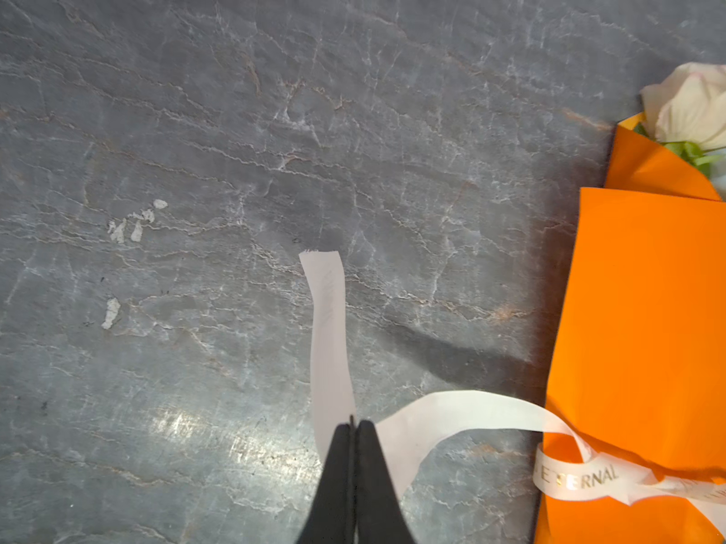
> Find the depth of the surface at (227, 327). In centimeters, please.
around 19.6 centimeters
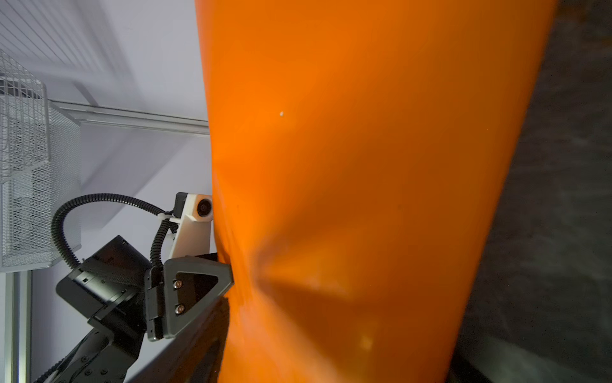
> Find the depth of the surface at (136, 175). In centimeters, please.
around 55.2 centimeters
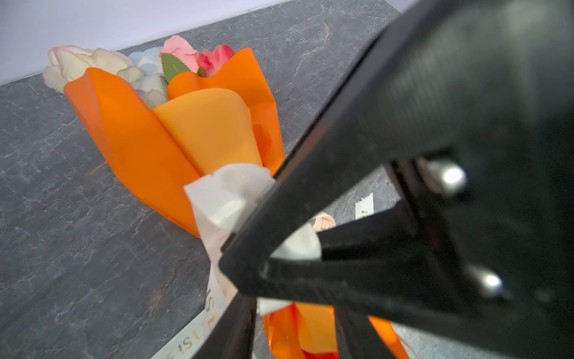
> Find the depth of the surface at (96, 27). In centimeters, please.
around 31.7 centimeters
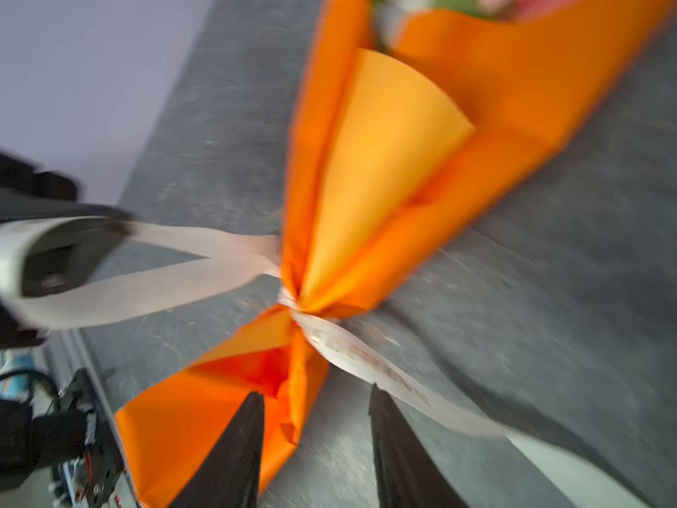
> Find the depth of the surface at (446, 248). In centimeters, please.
around 23.5 centimeters
